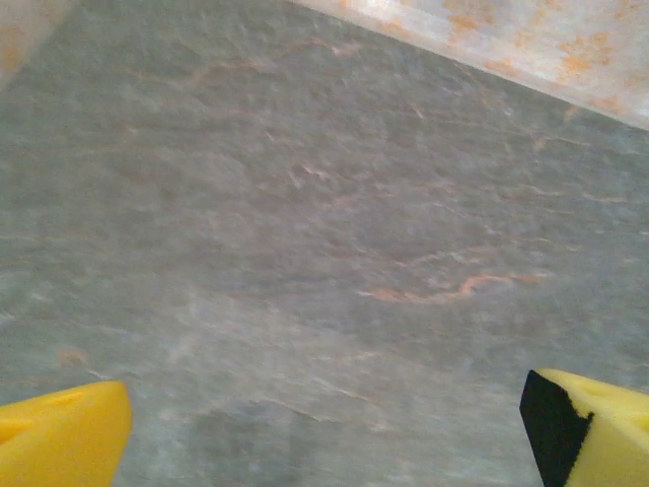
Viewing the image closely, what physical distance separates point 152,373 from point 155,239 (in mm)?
103

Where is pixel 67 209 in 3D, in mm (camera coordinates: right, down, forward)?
(-202, -28, 317)

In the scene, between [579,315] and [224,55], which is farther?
[224,55]

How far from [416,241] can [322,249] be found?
0.282 feet

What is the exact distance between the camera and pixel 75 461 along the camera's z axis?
76mm

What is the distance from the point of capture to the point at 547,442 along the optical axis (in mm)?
85

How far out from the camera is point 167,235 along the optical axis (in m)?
0.322

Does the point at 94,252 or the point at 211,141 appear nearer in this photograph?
the point at 94,252

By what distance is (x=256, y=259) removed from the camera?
0.326m

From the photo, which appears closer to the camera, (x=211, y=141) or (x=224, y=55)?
(x=211, y=141)

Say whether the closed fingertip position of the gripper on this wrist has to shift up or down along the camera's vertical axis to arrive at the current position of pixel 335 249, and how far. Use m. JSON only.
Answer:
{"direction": "up", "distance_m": 0.031}

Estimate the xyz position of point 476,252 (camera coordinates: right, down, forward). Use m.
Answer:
(0.143, 0.007, 0.364)

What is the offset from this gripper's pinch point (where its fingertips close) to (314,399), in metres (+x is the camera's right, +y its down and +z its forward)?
(-0.005, 0.079, 0.198)

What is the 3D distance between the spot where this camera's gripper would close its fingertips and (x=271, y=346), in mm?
215

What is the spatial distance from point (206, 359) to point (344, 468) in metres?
0.124

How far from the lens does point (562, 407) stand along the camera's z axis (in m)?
0.079

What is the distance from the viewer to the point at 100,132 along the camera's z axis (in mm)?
349

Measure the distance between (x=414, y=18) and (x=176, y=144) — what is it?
0.316 metres

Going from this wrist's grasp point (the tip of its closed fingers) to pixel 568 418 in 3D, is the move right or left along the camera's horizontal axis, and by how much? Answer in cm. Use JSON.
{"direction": "right", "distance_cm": 4.8}

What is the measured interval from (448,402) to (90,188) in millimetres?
335

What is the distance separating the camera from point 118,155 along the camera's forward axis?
0.343 metres

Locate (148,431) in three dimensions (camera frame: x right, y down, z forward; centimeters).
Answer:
(-11.5, 12.6, 26.6)

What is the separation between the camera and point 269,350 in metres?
0.300

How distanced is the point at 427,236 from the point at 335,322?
0.389 ft

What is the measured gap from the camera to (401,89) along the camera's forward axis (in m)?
0.430

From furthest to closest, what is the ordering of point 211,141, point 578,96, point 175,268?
point 578,96
point 211,141
point 175,268

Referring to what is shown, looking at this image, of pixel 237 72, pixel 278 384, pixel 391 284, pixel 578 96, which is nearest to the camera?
pixel 278 384
